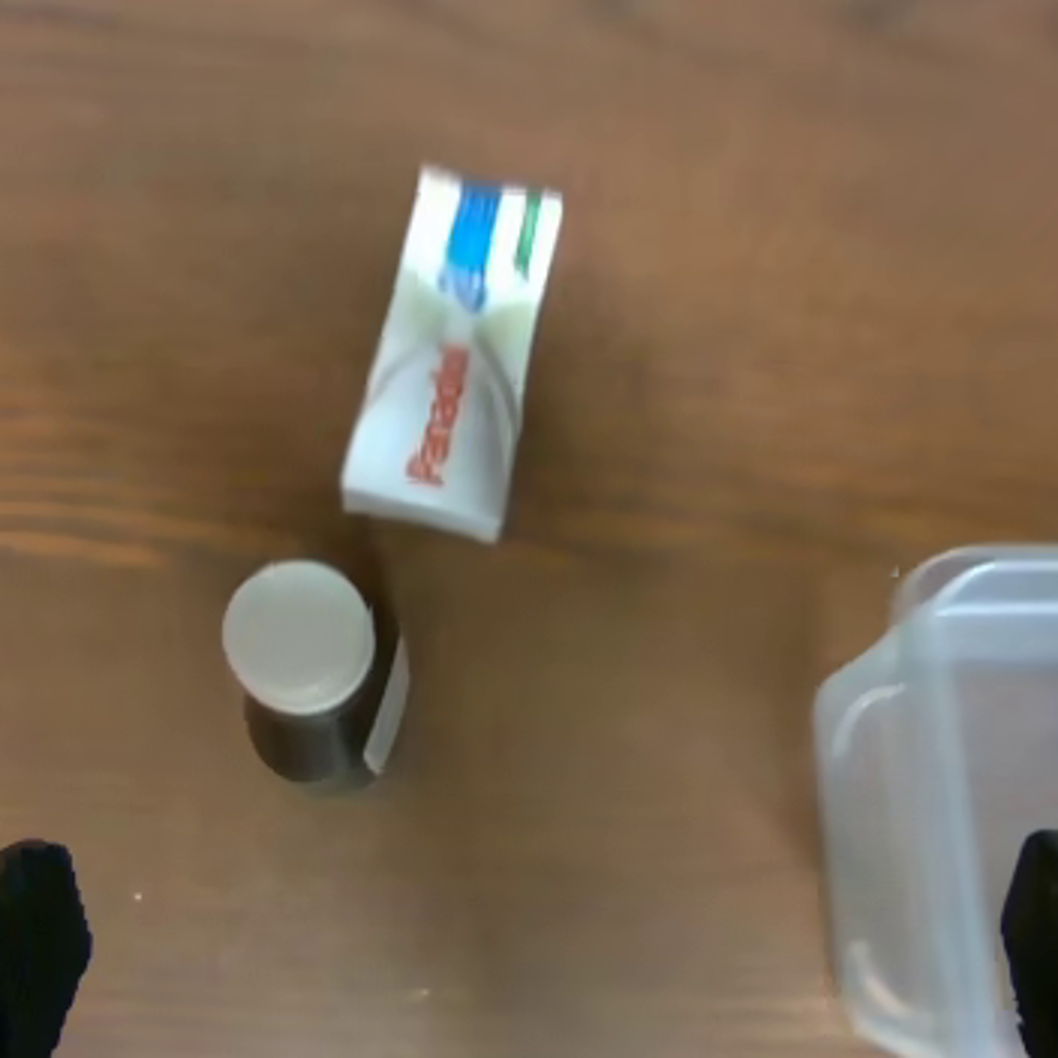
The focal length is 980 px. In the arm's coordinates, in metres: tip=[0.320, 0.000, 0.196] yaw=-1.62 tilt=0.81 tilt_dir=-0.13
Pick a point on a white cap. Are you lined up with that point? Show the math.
White cap: at (296, 629)
Spot straight below the gripper: (457, 898)
Error right in the picture ≈ -0.038 m
Error up in the picture ≈ 0.051 m
Picture right, in the arm's axes = (cos(yaw), sin(yaw)) = (cos(-1.62), sin(-1.62)) = (-0.049, -0.999)
Picture up, in the arm's axes = (-sin(yaw), cos(yaw)) = (0.999, -0.049)
Move = error right × picture right + error up × picture up = -0.038 × (-0.049, -0.999) + 0.051 × (0.999, -0.049) = (0.053, 0.035) m
New position = tip + move = (0.320, 0.000) + (0.053, 0.035) = (0.373, 0.035) m
Length of the move = √(0.053² + 0.035²) = 0.064 m
Lined up (within 0.02 m)? 0.064 ≥ 0.02, so no
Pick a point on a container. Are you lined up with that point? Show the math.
Container: at (1032, 764)
Spot straight below the gripper: (457, 898)
Error right in the picture ≈ 0.183 m
Error up in the picture ≈ 0.042 m
Picture right, in the arm's axes = (cos(yaw), sin(yaw)) = (cos(-1.62), sin(-1.62)) = (-0.049, -0.999)
Picture up, in the arm's axes = (-sin(yaw), cos(yaw)) = (0.999, -0.049)
Move = error right × picture right + error up × picture up = 0.183 × (-0.049, -0.999) + 0.042 × (0.999, -0.049) = (0.033, -0.185) m
New position = tip + move = (0.320, 0.000) + (0.033, -0.185) = (0.353, -0.185) m
Length of the move = √(0.033² + (-0.185)²) = 0.188 m
Lined up (within 0.02 m)? 0.188 ≥ 0.02, so no
